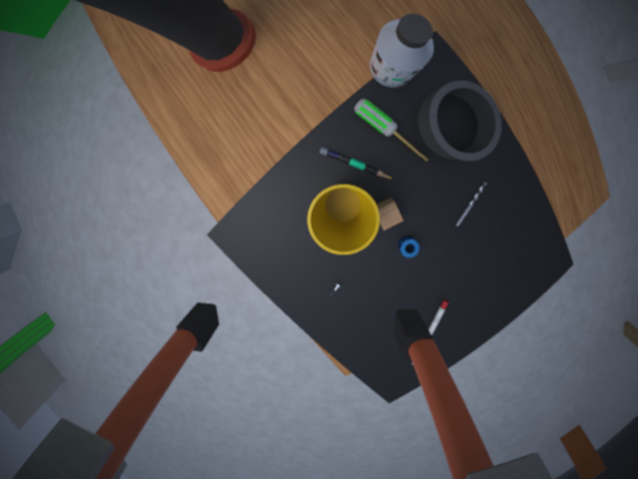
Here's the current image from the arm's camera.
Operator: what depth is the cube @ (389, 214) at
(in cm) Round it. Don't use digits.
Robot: thirty-three centimetres
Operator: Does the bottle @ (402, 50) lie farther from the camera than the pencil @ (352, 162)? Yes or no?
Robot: no
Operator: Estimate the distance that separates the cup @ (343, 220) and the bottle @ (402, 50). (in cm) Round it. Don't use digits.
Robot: twenty-one centimetres
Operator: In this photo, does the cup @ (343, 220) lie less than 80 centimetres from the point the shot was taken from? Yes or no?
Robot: yes
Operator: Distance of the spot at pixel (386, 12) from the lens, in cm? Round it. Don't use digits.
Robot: twenty-eight centimetres
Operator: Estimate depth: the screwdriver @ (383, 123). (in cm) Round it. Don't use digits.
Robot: thirty-one centimetres
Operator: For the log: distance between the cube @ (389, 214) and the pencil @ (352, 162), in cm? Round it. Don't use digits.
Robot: eight centimetres
